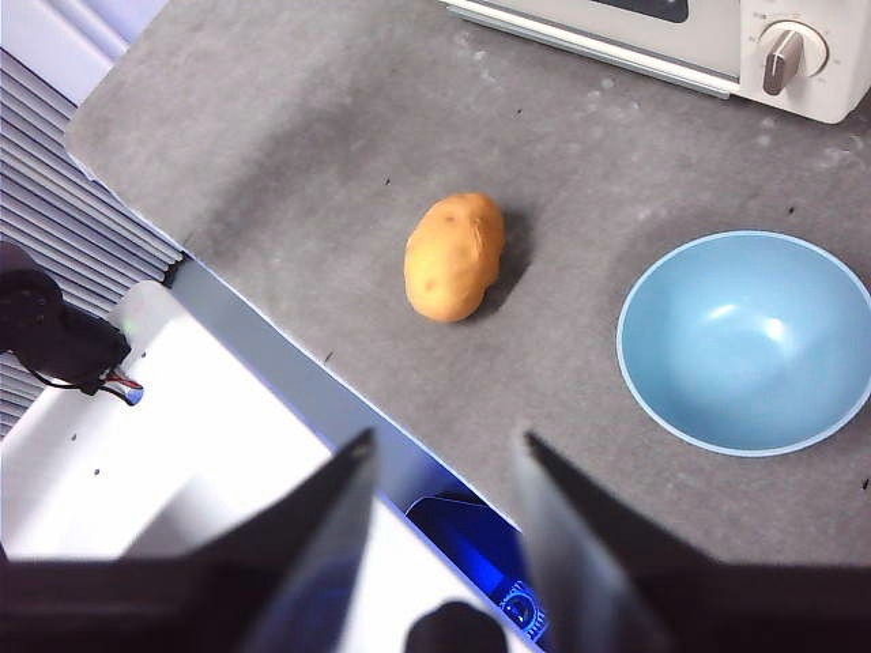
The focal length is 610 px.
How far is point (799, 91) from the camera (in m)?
0.35
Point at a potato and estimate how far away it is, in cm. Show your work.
Position in the image: (455, 256)
Endpoints: (439, 320), (466, 192)
Apparent span = sqrt((466 - 439)^2 + (320 - 192)^2) = 131 px
Actual span ≈ 8.9 cm
Depth = focal length * actual span / apparent span = 610 * 8.9 / 131 = 41.4 cm
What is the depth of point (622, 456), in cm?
36.6
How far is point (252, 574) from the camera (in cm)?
6.6
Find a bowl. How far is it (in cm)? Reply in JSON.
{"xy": [745, 340], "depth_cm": 36.1}
